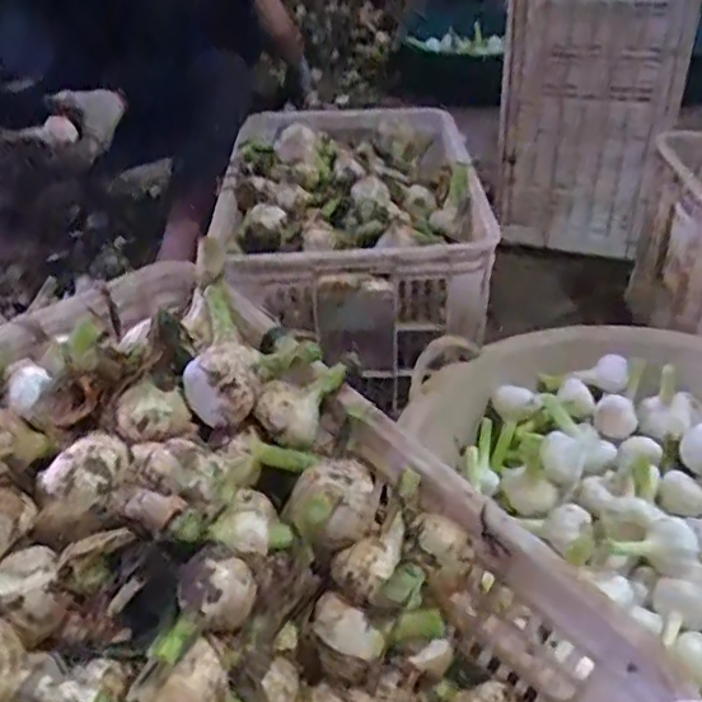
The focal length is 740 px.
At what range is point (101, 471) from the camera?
17.29 inches

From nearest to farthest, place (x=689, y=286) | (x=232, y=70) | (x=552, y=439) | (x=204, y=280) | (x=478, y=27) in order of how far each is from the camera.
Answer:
(x=204, y=280)
(x=552, y=439)
(x=689, y=286)
(x=232, y=70)
(x=478, y=27)

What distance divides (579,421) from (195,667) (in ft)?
1.84

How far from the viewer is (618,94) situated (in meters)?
1.05

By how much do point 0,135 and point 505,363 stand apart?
773mm

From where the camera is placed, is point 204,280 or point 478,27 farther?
point 478,27

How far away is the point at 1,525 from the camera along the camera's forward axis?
0.43 m

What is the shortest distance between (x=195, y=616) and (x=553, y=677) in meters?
0.25

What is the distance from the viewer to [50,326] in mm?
554

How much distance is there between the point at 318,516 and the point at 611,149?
0.91 m

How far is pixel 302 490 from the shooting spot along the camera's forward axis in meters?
0.50

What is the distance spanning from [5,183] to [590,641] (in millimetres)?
1021

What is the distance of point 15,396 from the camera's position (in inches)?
19.83

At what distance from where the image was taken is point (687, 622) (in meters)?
0.67

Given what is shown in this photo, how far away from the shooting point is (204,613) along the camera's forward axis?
421 mm

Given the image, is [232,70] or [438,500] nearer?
[438,500]

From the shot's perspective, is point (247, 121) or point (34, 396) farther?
point (247, 121)

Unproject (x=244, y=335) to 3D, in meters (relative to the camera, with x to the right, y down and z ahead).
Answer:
(-0.087, -0.013, 0.604)

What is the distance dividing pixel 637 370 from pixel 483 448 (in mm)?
199

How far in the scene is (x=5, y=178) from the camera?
109.8 centimetres

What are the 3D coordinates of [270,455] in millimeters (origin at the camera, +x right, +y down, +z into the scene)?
(-57, 74, 518)

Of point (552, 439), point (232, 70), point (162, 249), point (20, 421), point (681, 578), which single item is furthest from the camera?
point (162, 249)

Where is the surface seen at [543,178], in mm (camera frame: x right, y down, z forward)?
(295, -264, 1128)
